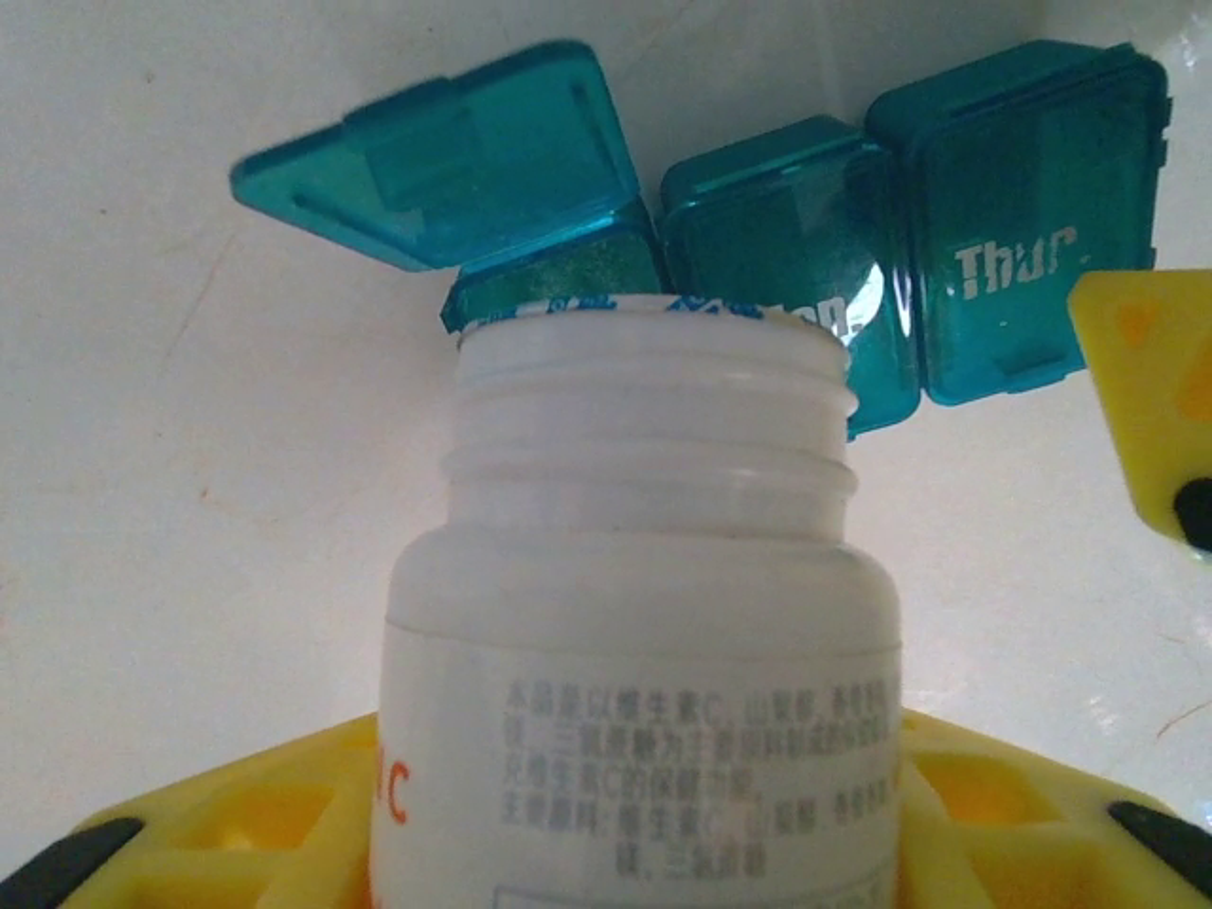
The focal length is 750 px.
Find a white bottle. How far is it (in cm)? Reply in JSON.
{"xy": [641, 705], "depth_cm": 5.3}
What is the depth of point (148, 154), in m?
0.104
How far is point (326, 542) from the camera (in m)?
0.146
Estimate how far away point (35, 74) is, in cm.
9.8
